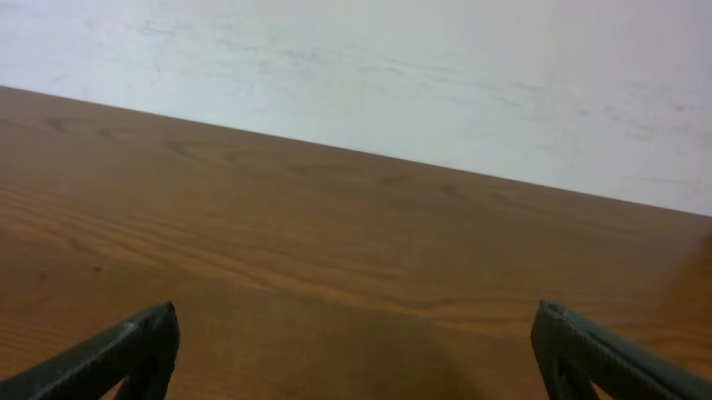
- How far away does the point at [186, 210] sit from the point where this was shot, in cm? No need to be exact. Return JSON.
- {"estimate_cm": 41}
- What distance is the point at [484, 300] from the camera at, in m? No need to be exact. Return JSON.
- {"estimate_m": 0.35}
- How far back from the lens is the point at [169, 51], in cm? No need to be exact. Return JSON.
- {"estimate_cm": 59}
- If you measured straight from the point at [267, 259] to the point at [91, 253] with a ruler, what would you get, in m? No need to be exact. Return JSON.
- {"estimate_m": 0.16}
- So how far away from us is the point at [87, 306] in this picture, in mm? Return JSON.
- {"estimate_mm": 284}
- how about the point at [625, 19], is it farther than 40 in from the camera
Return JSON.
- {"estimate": false}
